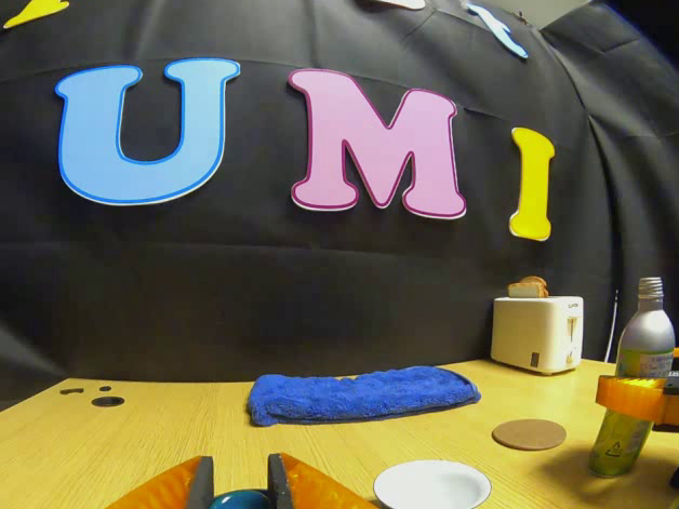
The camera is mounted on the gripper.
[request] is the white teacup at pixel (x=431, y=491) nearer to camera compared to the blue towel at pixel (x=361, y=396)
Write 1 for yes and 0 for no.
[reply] 1
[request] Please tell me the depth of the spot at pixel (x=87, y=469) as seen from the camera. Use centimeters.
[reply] 19.6 cm
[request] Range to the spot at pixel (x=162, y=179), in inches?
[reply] 19.5 in
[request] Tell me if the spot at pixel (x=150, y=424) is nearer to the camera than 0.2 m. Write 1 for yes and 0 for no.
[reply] 0
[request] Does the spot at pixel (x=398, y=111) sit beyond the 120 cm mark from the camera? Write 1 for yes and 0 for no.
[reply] 0
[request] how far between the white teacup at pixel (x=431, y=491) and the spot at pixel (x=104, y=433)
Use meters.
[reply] 0.368 m
